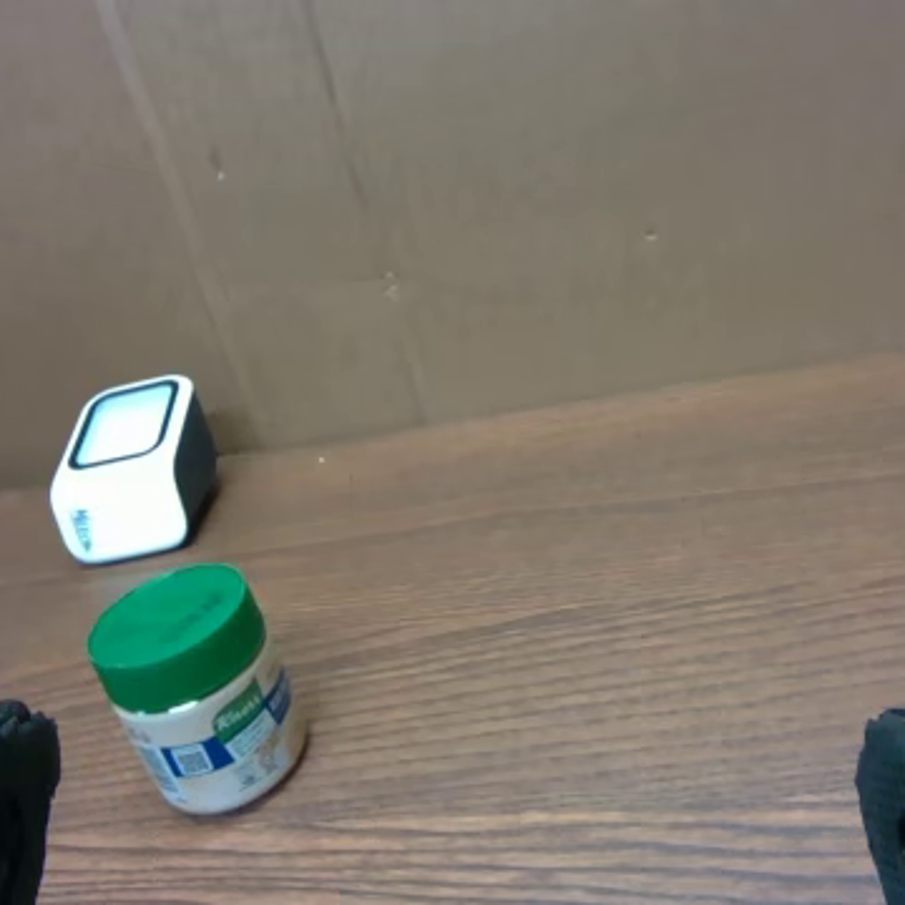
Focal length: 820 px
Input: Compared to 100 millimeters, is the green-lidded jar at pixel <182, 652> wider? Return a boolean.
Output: False
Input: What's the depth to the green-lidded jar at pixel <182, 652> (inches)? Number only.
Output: 11.9
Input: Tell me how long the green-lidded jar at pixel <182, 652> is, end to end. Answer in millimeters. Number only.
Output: 99
